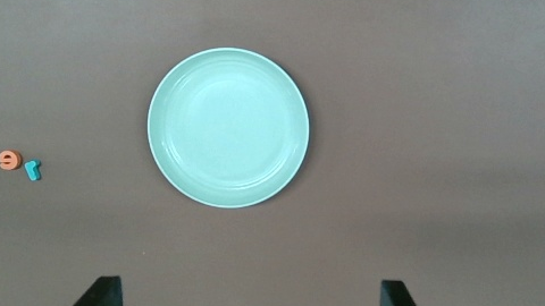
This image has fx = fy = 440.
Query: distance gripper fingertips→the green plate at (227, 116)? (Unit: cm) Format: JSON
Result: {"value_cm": 40.4}
